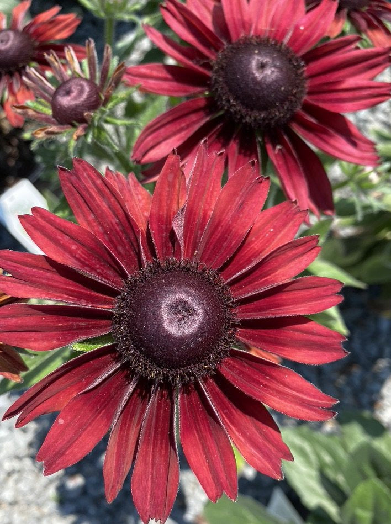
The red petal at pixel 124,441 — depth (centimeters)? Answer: 18.6 cm
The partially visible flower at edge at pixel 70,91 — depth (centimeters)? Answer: 20.4 cm
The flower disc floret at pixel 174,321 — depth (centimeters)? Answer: 18.3 cm
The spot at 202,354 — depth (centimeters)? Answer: 18.7 cm
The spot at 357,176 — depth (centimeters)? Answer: 26.5 cm
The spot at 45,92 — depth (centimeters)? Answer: 21.6 cm
